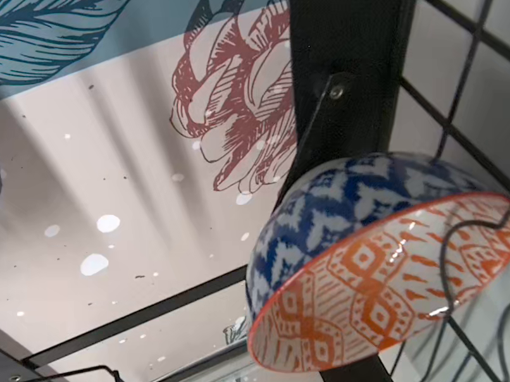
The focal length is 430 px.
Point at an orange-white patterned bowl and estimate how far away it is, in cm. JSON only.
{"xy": [345, 276], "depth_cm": 21.3}
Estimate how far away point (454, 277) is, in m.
0.198
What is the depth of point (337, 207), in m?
0.140
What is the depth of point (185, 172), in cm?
40.1
